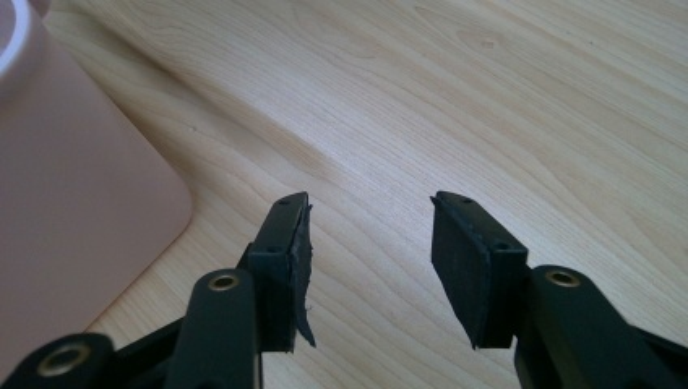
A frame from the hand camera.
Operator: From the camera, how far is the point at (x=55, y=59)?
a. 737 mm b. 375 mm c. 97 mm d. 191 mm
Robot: c.
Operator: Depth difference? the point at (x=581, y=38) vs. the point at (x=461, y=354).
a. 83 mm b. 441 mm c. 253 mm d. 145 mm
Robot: a.
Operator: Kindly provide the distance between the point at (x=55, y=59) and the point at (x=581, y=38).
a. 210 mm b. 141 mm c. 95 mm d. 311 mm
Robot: d.
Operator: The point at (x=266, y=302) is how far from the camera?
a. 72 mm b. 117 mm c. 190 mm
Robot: a.
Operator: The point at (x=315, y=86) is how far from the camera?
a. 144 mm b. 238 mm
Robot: b.
